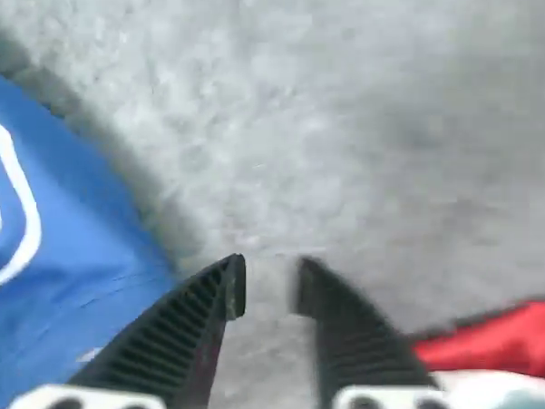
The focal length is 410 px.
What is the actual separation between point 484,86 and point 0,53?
0.22 metres

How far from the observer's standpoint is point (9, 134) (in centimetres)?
16.7

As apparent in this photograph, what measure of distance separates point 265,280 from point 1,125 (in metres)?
0.14

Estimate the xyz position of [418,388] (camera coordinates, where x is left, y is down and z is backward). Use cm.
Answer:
(-2.8, 3.5, -8.0)

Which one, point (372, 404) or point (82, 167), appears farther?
point (82, 167)

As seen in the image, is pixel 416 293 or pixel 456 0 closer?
pixel 456 0

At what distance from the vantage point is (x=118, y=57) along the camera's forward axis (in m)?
0.18

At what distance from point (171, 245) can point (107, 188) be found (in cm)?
4.6

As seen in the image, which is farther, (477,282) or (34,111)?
(477,282)

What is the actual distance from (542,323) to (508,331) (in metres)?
0.02

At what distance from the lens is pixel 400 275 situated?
228mm

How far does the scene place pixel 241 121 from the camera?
19.4 centimetres

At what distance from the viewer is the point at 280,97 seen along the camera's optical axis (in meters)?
0.19

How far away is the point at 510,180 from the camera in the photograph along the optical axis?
208 mm

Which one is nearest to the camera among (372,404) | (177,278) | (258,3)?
(372,404)

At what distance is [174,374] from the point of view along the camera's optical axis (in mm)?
84

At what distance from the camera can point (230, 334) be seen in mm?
242

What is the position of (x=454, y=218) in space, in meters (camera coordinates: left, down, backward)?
(-0.094, 0.007, -0.215)

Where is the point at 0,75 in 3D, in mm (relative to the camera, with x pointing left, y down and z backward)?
(115, -55, -172)

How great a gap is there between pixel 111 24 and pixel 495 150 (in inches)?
7.34

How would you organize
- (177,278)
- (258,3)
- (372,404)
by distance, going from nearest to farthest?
(372,404) → (258,3) → (177,278)

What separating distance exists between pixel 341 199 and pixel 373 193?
0.053 ft

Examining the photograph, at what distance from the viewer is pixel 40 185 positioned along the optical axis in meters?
0.18
